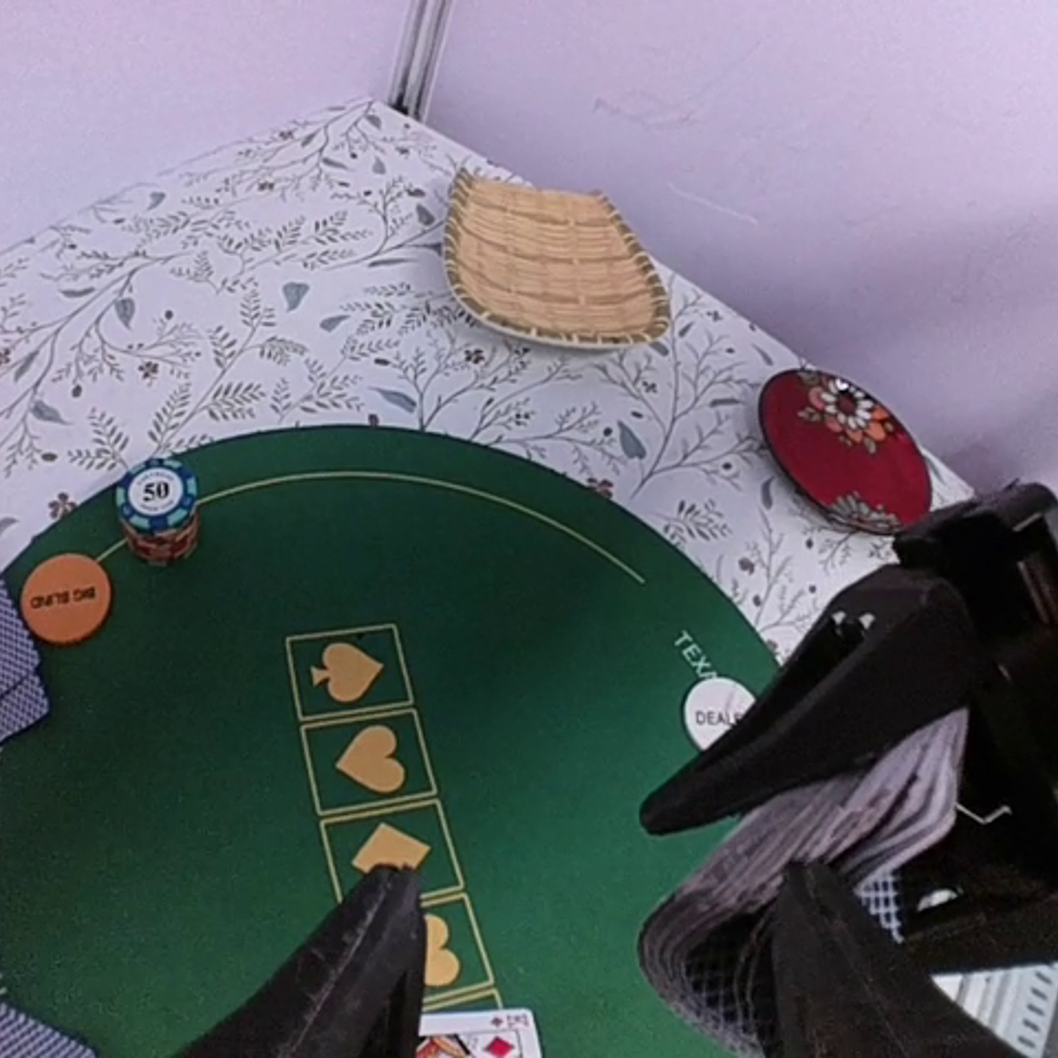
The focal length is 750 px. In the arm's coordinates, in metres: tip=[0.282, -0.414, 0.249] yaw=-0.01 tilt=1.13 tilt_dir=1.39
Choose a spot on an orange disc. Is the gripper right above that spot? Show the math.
Orange disc: at (67, 594)
Where the gripper would land: (408, 965)
Offset right in the image ≈ -0.190 m
Offset up in the image ≈ 0.139 m
Image right, in the arm's axes = (cos(yaw), sin(yaw)) = (cos(-0.01), sin(-0.01)) = (1.000, -0.010)
Image up, in the arm's axes = (-sin(yaw), cos(yaw)) = (0.010, 1.000)
Move = offset right · image right + offset up · image up = -0.190 · (1.000, -0.010) + 0.139 · (0.010, 1.000) = (-0.189, 0.141) m
New position = tip + move = (0.282, -0.414) + (-0.189, 0.141) = (0.093, -0.273) m
Distance to move = √((-0.189)² + 0.141²) = 0.236 m
Lined up (within 0.02 m)? 0.236 ≥ 0.02, so no
